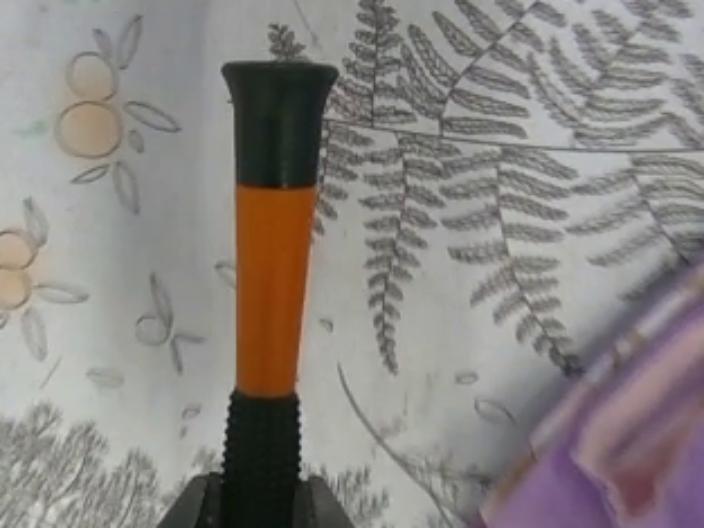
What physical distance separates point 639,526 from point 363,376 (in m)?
0.06

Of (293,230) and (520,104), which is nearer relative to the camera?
(293,230)

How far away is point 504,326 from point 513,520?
0.128 feet

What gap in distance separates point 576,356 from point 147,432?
0.299 feet

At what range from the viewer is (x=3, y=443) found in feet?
0.60

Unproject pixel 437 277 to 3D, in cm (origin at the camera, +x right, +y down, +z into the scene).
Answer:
(1.7, 0.3, 18.1)

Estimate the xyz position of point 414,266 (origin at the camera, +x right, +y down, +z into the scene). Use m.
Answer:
(0.012, 0.001, 0.180)

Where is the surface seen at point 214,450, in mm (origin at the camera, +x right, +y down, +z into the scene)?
(-29, 40, 185)

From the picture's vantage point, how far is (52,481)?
0.607ft

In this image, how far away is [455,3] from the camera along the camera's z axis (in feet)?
0.56

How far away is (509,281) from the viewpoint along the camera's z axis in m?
0.18

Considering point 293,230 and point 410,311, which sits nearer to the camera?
point 293,230

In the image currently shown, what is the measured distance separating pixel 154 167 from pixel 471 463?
90 millimetres

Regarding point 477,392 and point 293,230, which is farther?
point 477,392

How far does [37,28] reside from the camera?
16.9 centimetres

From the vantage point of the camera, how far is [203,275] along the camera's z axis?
0.586ft

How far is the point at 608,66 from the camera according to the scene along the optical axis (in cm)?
17.5

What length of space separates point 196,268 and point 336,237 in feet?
0.09

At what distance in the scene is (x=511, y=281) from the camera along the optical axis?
7.14 inches

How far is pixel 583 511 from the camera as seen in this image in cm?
17.5

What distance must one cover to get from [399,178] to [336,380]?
0.141 ft
